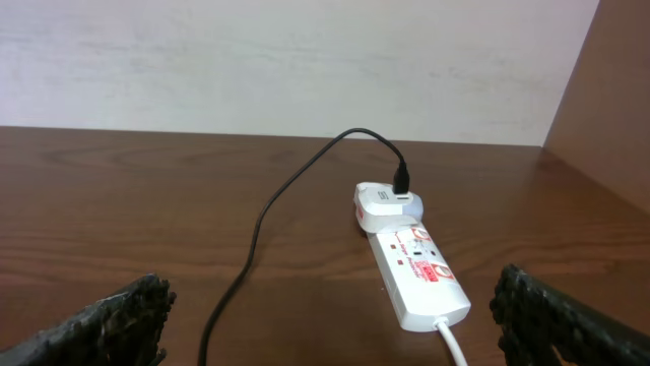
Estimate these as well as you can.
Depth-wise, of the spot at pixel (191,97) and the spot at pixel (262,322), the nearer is the spot at pixel (262,322).
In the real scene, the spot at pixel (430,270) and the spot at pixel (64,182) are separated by 0.465 m, point to point.
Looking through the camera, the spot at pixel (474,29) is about 0.566 m away.
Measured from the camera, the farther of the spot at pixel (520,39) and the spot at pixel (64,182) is the spot at pixel (520,39).
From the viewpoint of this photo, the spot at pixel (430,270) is 0.310 m away.
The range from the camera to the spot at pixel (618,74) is 0.547 m.
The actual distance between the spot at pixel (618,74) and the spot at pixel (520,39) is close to 0.164 m.
